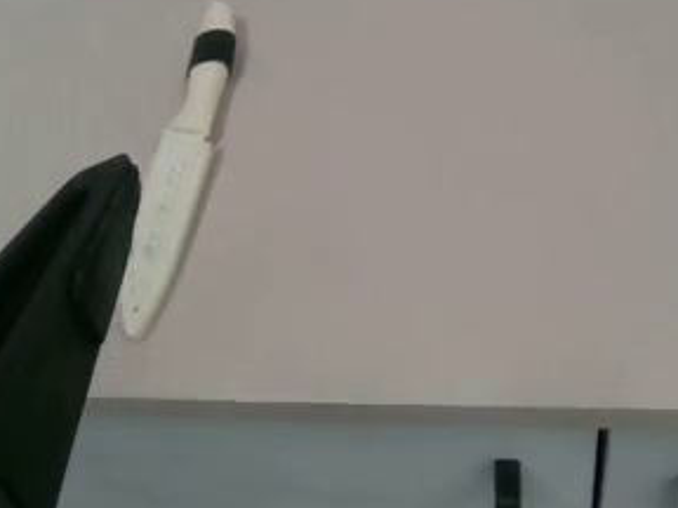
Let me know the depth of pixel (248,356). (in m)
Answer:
Depth: 0.303 metres.
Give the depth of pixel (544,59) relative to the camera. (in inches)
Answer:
13.9 inches from the camera.
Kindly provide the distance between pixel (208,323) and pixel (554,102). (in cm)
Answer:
It's about 17.9 centimetres.
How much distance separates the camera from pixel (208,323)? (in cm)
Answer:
Looks like 31.5 centimetres.
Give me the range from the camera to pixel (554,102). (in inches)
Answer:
13.4 inches or so.
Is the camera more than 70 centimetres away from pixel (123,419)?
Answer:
no
